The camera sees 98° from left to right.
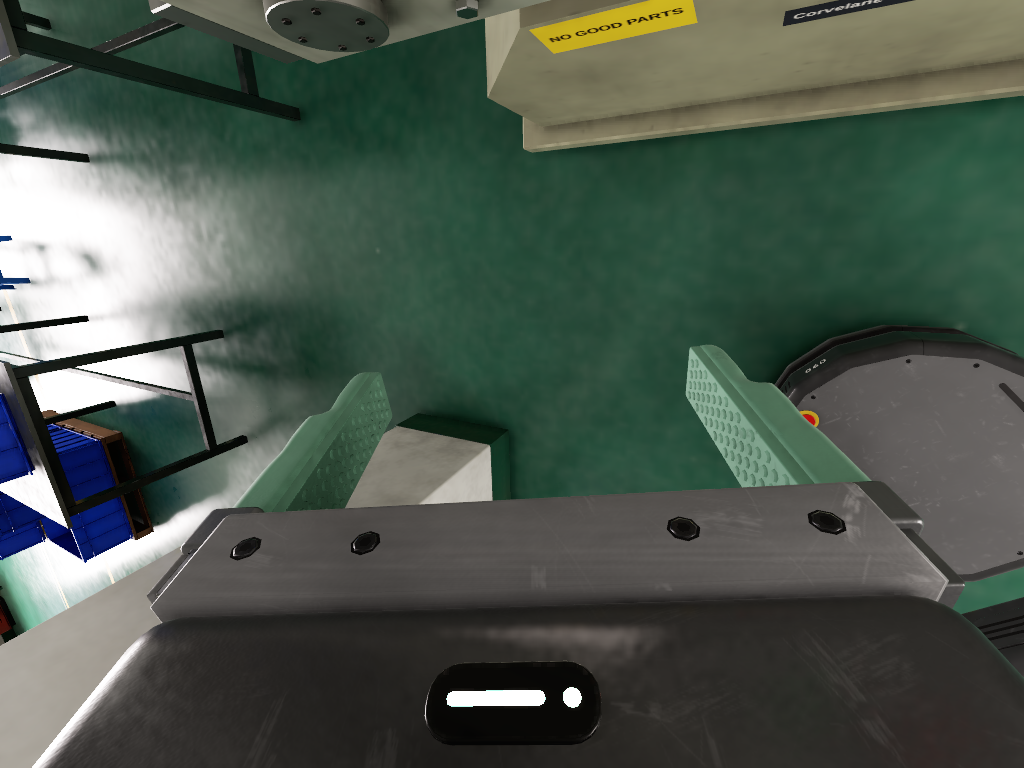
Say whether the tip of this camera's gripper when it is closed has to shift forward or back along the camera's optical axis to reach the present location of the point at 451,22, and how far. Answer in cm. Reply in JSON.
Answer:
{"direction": "forward", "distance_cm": 36.8}

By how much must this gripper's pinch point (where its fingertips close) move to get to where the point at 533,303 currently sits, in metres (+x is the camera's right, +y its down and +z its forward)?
(0.064, -0.267, 1.304)

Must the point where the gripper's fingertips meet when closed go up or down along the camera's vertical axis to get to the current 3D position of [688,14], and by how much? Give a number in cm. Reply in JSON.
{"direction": "up", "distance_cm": 50.9}

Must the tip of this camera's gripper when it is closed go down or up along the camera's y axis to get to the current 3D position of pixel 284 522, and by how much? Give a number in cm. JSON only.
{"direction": "down", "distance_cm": 2.5}

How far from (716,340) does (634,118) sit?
62.2 cm

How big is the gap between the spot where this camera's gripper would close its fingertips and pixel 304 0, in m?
0.515

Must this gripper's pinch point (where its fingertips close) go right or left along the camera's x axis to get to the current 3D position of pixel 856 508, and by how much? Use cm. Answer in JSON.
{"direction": "right", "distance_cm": 4.5}

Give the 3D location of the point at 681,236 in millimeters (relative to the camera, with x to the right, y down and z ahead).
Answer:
(466, -406, 1214)

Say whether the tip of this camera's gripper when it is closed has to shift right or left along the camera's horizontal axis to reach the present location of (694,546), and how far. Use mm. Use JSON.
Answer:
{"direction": "right", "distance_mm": 19}

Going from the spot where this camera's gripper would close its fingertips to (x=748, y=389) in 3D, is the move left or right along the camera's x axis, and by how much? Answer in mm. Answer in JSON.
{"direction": "right", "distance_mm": 58}

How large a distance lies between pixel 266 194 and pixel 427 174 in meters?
0.840

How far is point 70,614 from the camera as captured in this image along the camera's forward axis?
86.7cm

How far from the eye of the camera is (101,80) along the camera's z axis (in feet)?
7.027

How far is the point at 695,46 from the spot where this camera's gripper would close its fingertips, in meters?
0.826

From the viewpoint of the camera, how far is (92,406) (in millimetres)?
2995

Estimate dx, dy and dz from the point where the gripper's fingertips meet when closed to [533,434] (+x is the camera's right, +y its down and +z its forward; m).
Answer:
(0.071, 0.185, 1.453)

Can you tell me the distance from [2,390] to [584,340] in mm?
2187

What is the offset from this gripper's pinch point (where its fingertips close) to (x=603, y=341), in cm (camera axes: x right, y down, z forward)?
(28.2, -13.4, 123.4)

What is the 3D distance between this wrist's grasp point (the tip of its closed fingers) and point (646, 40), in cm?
77.5

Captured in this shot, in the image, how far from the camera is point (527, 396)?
158.2 centimetres
